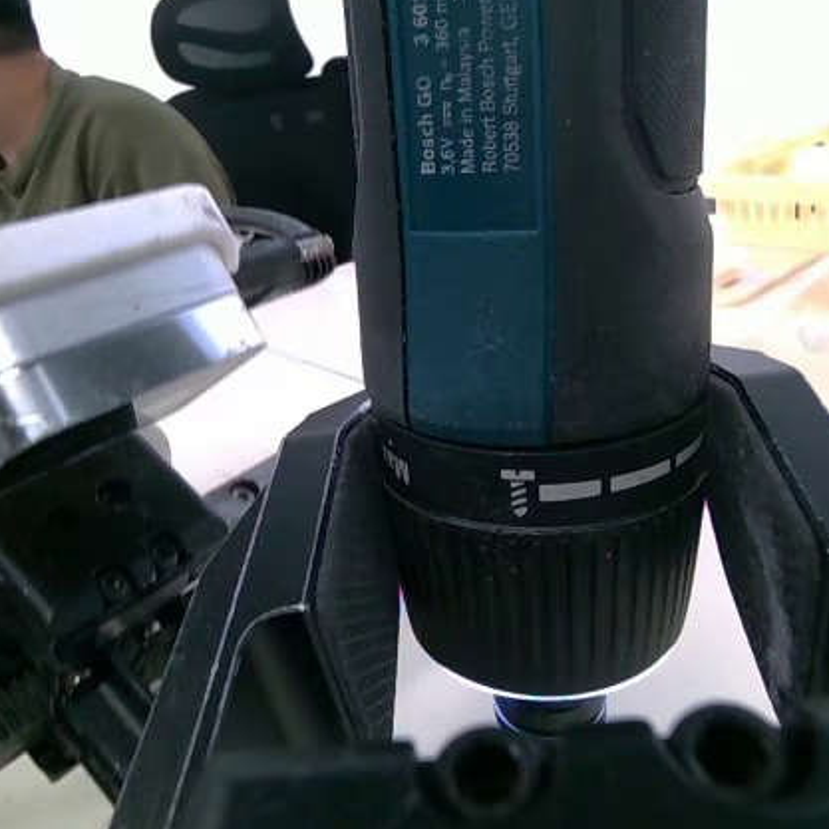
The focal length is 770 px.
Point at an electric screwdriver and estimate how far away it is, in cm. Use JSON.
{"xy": [525, 14], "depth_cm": 6.2}
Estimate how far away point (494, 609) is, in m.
0.082
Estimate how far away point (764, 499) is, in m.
0.071
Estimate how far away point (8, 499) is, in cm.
10.9
